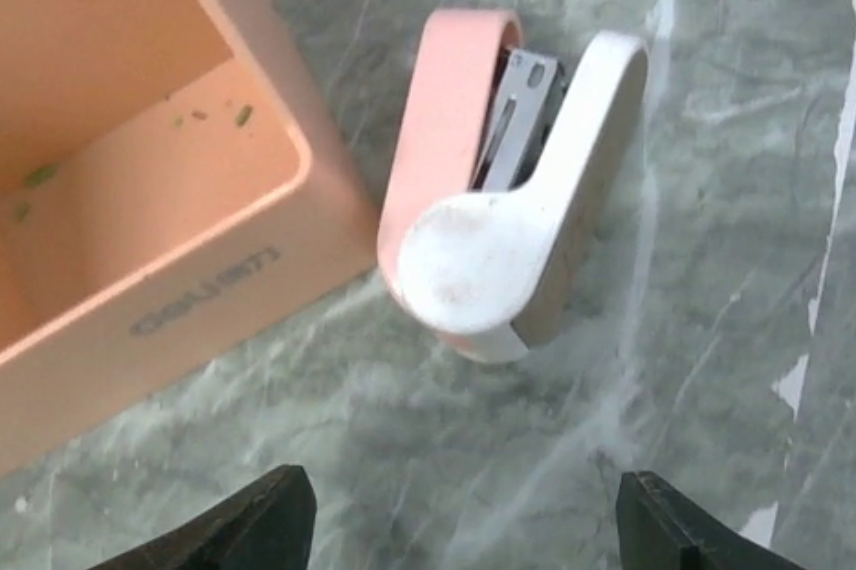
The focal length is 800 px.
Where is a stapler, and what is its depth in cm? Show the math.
Position in the image: (515, 134)
Endpoints: (395, 161), (600, 208)
Apparent size = √((600 - 395)² + (208 - 161)²) = 210 px
Physical size ≈ 3.9 cm
Depth = focal length × physical size / apparent size = 800 × 3.9 / 210 = 14.9 cm
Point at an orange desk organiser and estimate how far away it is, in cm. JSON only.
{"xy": [35, 195], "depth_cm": 18.3}
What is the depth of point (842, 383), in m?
0.150
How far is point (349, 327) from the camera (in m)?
0.169
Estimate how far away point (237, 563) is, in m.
0.108
